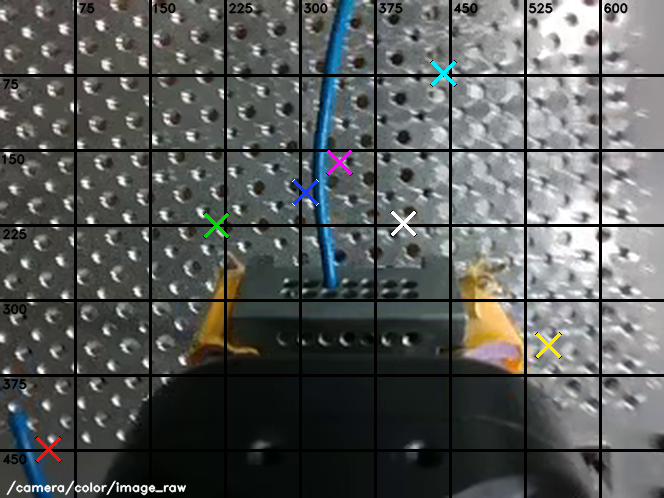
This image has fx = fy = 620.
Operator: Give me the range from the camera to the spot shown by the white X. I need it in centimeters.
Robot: 33.2
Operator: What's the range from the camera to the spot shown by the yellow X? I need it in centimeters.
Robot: 33.4
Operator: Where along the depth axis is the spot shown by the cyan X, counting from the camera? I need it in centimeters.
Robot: 32.3
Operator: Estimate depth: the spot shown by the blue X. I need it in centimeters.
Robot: 33.3
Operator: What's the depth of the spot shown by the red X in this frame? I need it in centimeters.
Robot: 35.6
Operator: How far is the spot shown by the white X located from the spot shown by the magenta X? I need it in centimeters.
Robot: 4.7
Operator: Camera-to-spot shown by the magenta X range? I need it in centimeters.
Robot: 33.1
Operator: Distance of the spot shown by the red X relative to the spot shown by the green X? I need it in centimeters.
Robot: 16.1
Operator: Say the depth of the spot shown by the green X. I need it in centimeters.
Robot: 33.8
